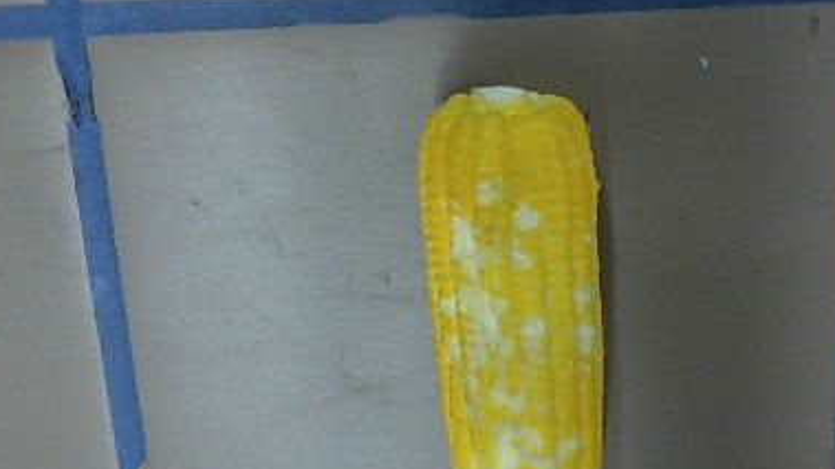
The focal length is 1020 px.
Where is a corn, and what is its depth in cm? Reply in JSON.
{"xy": [510, 190], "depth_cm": 26.6}
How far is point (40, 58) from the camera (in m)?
0.291
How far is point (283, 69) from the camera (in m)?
0.294
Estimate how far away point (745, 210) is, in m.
0.309
